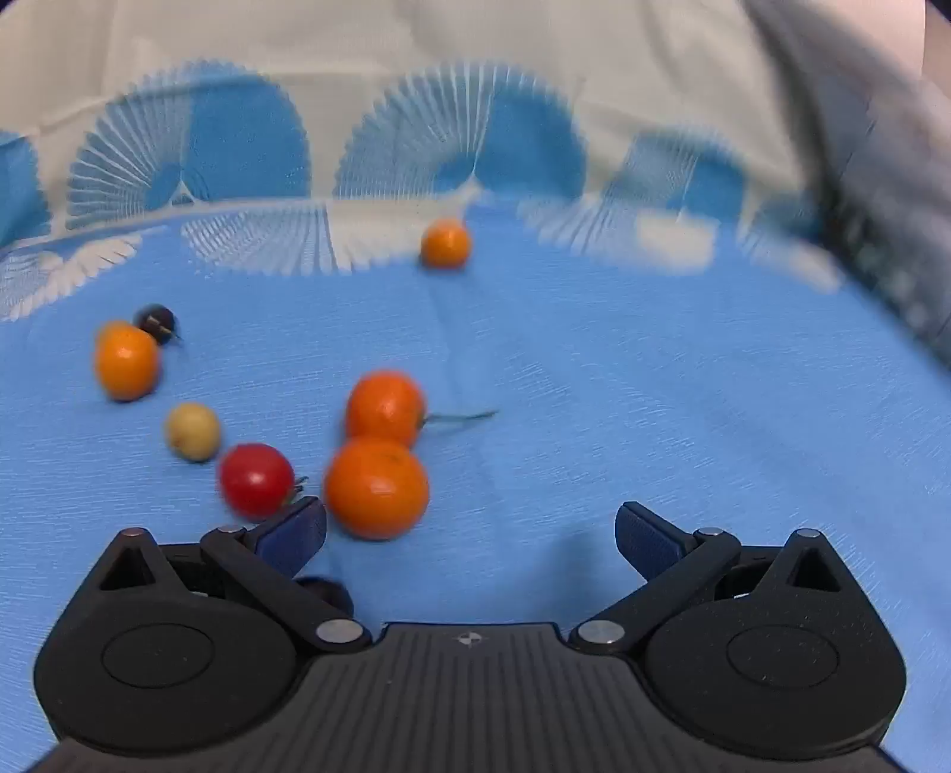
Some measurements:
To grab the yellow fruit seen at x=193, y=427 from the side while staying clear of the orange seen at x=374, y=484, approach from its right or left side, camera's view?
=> Left
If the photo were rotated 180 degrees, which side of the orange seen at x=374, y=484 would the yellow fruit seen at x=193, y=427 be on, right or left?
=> Right
